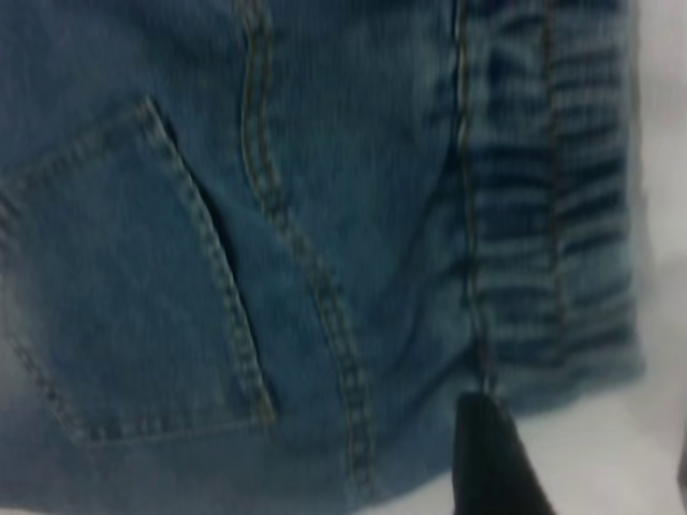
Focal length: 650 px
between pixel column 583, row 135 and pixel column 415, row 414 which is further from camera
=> Pixel column 415, row 414
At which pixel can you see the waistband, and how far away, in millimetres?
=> column 546, row 215, 167 millimetres
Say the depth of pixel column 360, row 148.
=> 189 millimetres
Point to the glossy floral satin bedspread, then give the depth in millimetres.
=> Glossy floral satin bedspread not found
